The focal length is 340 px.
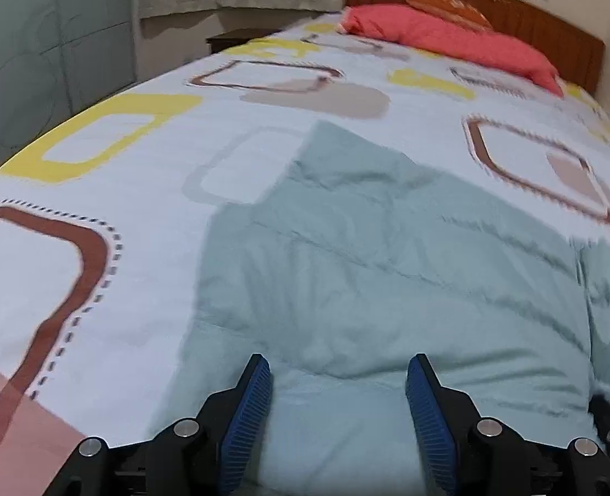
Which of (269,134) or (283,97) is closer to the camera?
(269,134)

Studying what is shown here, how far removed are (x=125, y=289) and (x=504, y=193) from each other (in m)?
0.349

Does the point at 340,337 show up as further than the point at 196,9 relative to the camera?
No

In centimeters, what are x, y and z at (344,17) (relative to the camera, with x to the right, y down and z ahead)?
(13.4, -98.3, 119.6)

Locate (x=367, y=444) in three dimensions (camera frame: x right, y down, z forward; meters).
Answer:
(0.021, 0.071, 0.107)

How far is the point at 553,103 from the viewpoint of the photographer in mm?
791

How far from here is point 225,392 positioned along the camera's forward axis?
9.2 centimetres

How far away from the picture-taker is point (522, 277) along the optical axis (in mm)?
152

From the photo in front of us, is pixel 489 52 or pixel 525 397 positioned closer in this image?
pixel 525 397

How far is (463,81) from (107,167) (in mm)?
791

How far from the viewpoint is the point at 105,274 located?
0.641 feet

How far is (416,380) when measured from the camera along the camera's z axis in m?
0.105

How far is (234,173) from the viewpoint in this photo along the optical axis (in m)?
0.283

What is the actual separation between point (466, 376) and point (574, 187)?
41.0 cm

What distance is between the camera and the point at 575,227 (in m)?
0.285

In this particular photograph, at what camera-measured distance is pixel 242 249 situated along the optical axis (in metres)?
0.178

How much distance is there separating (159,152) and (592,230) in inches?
18.80
